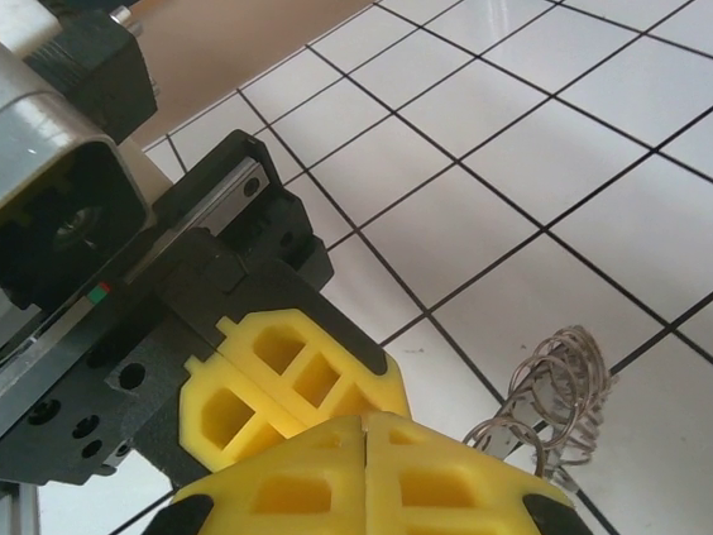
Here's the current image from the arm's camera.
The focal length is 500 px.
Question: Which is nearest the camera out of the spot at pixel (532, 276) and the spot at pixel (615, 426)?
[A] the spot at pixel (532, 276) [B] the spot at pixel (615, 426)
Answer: [B]

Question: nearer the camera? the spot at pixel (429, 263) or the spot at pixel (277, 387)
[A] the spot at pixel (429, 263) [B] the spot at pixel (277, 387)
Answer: [B]

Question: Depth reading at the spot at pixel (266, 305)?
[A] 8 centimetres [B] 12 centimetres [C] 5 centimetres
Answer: [B]

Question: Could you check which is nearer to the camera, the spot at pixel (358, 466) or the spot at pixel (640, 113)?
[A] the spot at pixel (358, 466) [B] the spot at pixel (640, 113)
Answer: [A]

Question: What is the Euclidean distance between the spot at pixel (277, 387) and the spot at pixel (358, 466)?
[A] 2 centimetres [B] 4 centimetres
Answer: [B]

